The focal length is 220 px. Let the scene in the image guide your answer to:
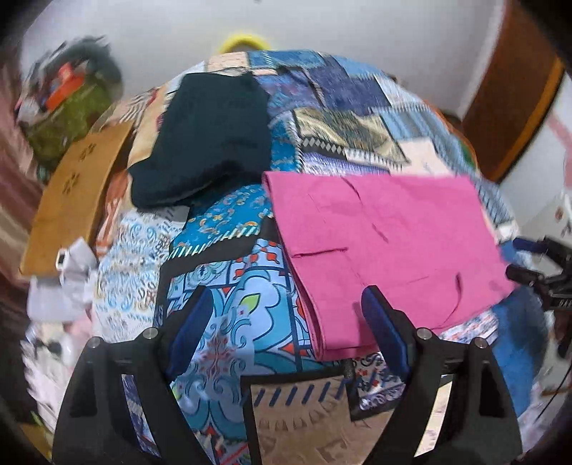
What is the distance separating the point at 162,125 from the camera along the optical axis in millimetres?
310

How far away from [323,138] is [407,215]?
0.656ft

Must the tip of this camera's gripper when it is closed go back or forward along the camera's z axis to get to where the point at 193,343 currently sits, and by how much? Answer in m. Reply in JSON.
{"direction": "back", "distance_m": 0.052}

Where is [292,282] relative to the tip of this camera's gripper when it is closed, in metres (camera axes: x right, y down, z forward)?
(0.005, 0.006, 0.038)

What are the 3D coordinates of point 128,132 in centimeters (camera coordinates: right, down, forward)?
(-48.7, -30.0, 49.3)

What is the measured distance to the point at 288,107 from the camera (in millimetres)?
429

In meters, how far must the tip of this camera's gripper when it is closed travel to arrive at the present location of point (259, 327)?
0.040

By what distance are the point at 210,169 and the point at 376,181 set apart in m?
0.222

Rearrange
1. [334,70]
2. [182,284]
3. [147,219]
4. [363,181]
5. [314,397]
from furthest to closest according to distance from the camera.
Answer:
[334,70] > [147,219] > [363,181] > [182,284] > [314,397]

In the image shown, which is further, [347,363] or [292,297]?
[292,297]

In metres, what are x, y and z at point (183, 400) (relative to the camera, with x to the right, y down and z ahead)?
(-0.081, 0.135, 0.120)

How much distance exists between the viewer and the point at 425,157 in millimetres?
388

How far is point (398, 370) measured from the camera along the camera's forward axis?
0.060 m

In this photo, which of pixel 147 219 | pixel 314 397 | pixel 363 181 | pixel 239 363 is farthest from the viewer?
pixel 147 219

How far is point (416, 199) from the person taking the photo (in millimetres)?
246

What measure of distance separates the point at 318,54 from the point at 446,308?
839 millimetres

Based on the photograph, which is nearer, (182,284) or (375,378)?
(375,378)

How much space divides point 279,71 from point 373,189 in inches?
21.32

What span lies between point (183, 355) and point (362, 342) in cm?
10.2

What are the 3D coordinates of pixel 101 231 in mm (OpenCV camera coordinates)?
(-418, 4, 365)

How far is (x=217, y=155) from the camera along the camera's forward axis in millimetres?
283

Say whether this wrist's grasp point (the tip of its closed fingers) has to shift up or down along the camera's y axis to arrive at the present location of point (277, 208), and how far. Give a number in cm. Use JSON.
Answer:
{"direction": "up", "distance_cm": 5.5}

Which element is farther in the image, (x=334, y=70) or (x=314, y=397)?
(x=334, y=70)

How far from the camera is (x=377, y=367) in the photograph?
0.114 meters

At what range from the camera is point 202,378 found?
0.129m

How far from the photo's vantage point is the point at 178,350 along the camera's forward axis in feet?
0.215

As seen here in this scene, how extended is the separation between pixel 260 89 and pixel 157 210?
0.996 feet
